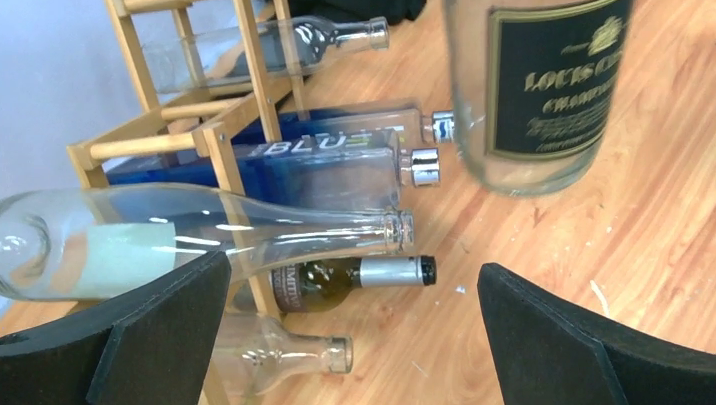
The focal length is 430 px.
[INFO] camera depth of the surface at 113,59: 0.554 meters.
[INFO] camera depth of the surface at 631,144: 0.474 meters.
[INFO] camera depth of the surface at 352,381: 0.457 meters.
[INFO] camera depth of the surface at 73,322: 0.084 meters.
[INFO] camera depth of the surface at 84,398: 0.072 meters.
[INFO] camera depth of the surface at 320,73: 0.600 meters.
